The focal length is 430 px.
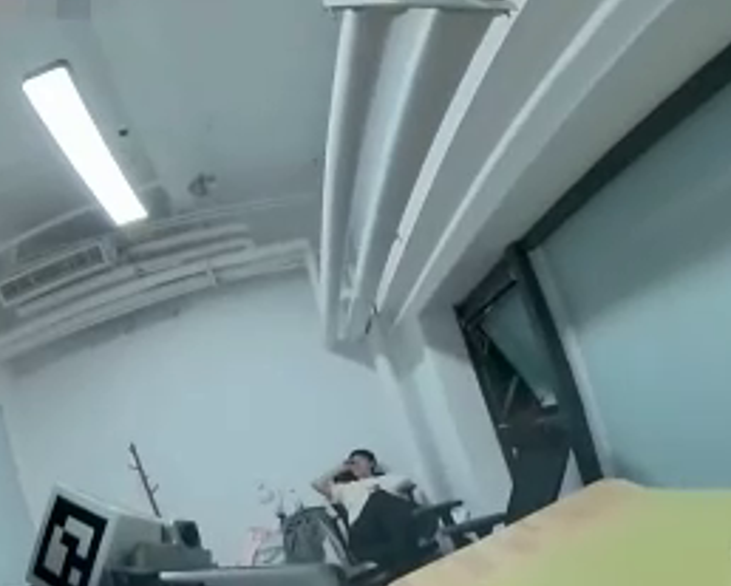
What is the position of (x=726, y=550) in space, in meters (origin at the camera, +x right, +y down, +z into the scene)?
(0.582, 0.406, 0.438)

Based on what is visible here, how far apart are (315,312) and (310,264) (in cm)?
40.8

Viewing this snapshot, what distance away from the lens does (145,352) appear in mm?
3587

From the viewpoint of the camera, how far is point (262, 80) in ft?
9.046

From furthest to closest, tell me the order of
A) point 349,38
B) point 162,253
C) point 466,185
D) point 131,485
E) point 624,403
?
1. point 162,253
2. point 131,485
3. point 466,185
4. point 624,403
5. point 349,38

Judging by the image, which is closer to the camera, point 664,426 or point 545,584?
point 545,584

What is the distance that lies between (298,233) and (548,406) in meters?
2.454

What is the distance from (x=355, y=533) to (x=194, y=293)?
241.4 cm

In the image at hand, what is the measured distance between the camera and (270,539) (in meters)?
2.691

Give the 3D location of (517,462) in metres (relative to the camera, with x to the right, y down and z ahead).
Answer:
(0.696, 0.795, 1.812)

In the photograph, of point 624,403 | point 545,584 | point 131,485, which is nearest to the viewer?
point 545,584

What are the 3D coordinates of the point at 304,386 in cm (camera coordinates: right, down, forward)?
(-51.5, 74.0, 354.7)

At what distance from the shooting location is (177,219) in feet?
11.658

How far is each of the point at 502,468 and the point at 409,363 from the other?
3.735 feet

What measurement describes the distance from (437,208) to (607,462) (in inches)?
57.19

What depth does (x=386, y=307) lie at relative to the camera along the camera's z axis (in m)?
3.275

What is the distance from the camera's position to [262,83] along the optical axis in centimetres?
278.0

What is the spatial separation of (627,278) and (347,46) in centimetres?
117.9

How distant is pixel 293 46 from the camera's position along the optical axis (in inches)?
101.04

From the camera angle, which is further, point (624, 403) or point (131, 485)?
point (131, 485)

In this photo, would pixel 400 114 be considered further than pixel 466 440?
No

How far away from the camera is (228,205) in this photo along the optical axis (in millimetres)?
3692

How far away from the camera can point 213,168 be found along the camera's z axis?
3.399 meters
